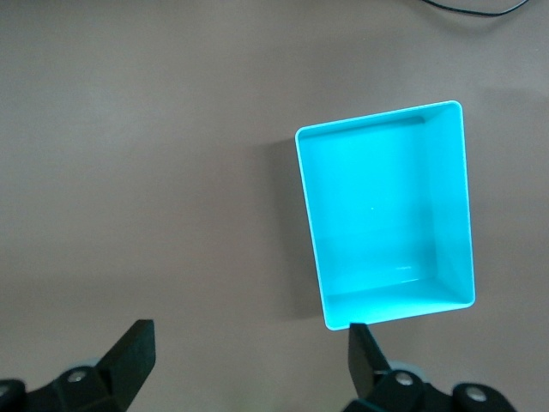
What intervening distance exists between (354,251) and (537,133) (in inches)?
14.95

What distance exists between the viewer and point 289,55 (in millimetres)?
549

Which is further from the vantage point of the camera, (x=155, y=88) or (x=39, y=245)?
(x=39, y=245)

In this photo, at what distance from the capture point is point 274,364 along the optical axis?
645mm

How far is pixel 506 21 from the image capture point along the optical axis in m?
0.545

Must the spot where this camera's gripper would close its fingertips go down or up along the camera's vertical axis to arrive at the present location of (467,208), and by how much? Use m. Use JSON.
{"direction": "up", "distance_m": 0.059}

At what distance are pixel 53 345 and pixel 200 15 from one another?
659mm

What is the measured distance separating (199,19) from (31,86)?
303 millimetres

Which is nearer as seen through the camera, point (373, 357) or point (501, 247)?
point (373, 357)

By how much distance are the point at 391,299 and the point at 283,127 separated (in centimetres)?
35.1

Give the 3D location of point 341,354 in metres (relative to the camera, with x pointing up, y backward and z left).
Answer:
(-0.285, -0.643, -0.127)

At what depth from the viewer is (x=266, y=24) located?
1.771ft

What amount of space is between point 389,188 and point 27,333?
0.728 m

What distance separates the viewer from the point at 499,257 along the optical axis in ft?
2.015

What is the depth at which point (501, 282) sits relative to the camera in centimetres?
62.3

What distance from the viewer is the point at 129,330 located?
0.137m

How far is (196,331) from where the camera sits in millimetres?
630

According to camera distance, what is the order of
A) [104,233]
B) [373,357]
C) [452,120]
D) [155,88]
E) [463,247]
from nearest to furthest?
[373,357]
[452,120]
[463,247]
[155,88]
[104,233]

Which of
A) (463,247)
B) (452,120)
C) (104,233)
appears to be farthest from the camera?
(104,233)

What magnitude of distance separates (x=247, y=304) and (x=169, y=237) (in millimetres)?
190

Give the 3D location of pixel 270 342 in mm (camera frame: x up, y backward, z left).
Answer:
(-261, -637, 11)

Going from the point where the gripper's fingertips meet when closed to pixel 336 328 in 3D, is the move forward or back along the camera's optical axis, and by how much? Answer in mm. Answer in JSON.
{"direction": "forward", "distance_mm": 360}

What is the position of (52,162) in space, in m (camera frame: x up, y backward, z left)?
(0.078, -0.572, 0.389)

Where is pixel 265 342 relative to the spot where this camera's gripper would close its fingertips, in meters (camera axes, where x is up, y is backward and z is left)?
(-0.201, -0.473, 0.010)

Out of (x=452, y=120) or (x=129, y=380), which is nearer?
(x=129, y=380)

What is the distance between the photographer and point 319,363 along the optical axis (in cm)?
64.6

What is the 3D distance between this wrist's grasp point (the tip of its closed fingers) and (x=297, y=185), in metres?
0.436
